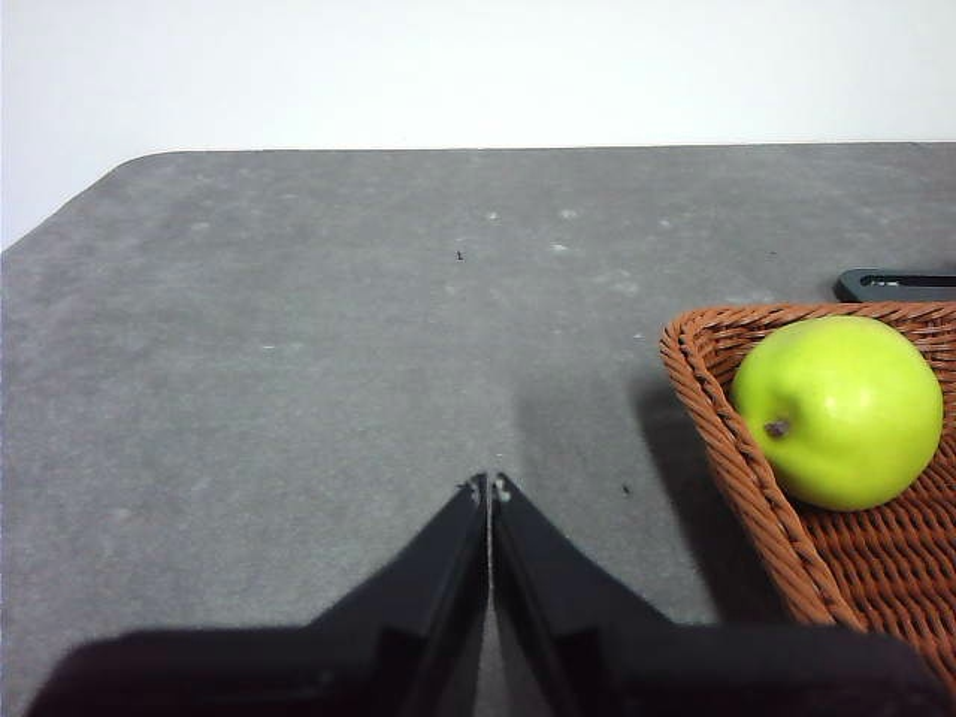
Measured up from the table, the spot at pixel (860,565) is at 1.6 centimetres.
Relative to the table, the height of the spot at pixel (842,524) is 1.7 centimetres.
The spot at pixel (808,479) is 4.6 centimetres above the table.
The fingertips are 11.7 centimetres off the table.
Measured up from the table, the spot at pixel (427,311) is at 0.0 centimetres.
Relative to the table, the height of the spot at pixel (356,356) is 0.0 centimetres.
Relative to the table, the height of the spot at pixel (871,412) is 7.2 centimetres.
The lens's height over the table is 21.2 centimetres.
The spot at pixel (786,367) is 7.5 centimetres above the table.
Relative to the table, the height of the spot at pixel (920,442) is 6.1 centimetres.
